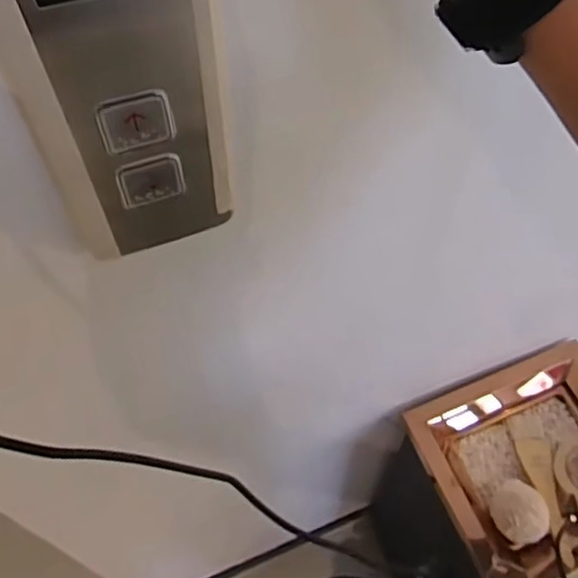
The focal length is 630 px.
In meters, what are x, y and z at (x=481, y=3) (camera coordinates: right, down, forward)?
(0.061, -0.090, 0.188)

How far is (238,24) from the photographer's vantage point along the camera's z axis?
29.5 cm

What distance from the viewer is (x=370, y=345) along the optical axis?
2.505 ft

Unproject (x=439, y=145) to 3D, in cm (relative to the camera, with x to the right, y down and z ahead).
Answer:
(10.6, -10.1, 43.2)

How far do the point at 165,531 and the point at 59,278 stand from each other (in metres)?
1.114

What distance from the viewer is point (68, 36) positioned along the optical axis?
25.6 centimetres

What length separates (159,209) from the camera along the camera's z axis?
366 mm

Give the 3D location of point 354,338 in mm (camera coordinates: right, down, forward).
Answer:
(74, 54, 714)

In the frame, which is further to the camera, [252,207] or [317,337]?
[317,337]

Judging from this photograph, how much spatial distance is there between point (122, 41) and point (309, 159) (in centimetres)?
16.4

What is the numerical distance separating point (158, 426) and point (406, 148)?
1.178ft

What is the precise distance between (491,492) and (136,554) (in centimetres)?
79.2

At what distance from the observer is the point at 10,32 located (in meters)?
0.247

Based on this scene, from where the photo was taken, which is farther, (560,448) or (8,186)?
(560,448)

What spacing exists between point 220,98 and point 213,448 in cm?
49.9

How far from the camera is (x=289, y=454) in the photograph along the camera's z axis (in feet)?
2.930

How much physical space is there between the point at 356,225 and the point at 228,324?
0.461ft

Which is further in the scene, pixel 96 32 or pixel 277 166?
pixel 277 166

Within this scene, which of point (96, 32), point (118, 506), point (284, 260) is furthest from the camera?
point (118, 506)

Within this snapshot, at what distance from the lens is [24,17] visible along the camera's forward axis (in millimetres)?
243

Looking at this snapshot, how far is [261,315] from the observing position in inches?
22.39

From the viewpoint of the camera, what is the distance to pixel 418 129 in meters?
0.414

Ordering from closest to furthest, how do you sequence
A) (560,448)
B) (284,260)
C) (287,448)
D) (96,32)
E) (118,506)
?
(96,32) < (284,260) < (287,448) < (560,448) < (118,506)
